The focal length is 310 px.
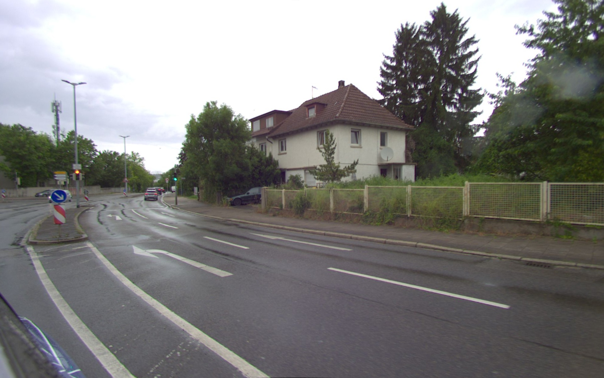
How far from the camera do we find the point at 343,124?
2264 cm

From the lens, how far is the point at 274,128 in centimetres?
3017

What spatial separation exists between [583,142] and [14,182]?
286 feet

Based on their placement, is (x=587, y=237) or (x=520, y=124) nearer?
(x=587, y=237)

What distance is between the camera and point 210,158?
28.6 meters

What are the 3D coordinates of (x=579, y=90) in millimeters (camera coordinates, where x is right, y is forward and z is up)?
(7726, 8579, 2585)

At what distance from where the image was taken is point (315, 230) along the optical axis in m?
11.3

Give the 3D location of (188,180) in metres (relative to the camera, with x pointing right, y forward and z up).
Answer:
(-19.45, 55.92, 1.24)

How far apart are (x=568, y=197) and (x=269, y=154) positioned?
83.6 feet

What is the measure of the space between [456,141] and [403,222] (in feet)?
87.5

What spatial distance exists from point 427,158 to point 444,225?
24.4 metres

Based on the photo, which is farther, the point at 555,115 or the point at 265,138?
the point at 265,138

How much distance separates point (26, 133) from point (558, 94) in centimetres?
7729

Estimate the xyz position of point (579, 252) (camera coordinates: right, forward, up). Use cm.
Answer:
(573, 637, -127)

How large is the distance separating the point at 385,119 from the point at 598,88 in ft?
53.5

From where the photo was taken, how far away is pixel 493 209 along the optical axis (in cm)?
938

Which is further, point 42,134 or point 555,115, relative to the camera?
point 42,134

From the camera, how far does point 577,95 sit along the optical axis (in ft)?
30.2

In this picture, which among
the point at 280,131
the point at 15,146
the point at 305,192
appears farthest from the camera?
the point at 15,146

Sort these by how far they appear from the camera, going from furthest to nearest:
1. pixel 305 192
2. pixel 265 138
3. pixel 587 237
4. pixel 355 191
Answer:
pixel 265 138
pixel 305 192
pixel 355 191
pixel 587 237

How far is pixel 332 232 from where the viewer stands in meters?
10.6

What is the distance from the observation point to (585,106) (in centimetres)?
878

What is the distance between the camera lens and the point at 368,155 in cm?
2414
